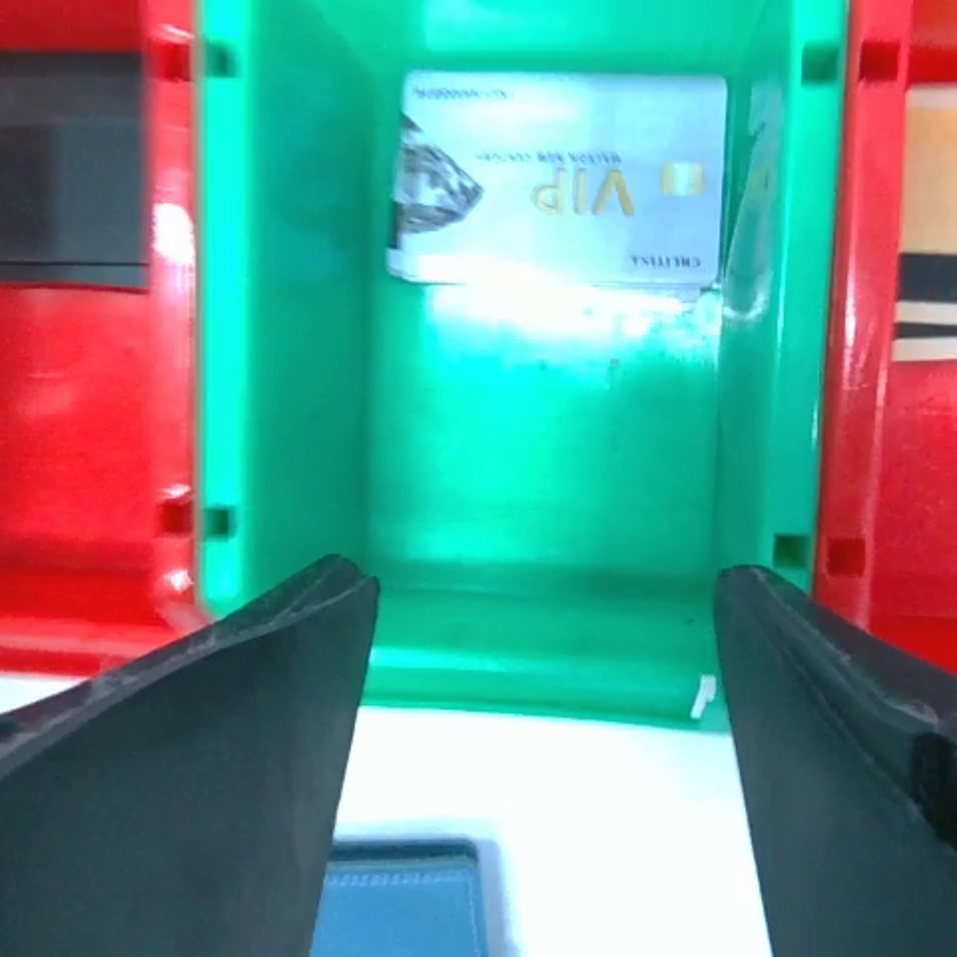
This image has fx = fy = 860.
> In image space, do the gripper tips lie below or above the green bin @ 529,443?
below
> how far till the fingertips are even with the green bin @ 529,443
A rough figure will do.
about 8 centimeters
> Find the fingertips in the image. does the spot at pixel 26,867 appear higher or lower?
lower
